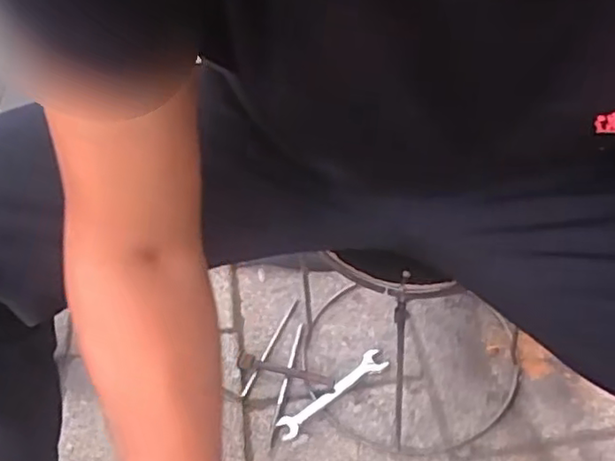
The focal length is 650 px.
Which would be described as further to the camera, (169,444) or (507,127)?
(169,444)

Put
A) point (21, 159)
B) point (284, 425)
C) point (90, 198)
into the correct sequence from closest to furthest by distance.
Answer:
point (90, 198) < point (21, 159) < point (284, 425)

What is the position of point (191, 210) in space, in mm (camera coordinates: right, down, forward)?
(-74, -13, 413)

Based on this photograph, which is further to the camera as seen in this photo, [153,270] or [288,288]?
[288,288]

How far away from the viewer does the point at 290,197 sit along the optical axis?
51.6 centimetres

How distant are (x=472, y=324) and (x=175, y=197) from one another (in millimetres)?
616

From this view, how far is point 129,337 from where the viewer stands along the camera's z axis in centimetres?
39.4

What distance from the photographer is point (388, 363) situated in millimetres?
873

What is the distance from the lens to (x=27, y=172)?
0.484 m

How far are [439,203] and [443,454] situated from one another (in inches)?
16.71

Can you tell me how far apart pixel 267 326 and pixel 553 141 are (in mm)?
673

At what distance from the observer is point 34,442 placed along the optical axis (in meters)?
0.540

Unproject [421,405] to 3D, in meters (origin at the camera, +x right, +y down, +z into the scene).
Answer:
(0.146, 0.224, 0.828)

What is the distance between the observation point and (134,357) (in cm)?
39.5

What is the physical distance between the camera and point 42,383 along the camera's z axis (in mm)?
545

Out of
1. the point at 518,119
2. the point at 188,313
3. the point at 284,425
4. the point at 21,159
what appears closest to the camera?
the point at 518,119

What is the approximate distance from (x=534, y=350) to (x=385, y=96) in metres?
0.653

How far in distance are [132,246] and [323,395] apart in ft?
1.709

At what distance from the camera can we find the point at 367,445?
799 millimetres

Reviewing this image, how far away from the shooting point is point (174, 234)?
411mm

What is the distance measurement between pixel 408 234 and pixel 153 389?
23.7 cm

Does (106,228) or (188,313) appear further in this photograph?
(188,313)

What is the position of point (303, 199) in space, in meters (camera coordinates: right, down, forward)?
(-0.004, -0.025, 0.515)
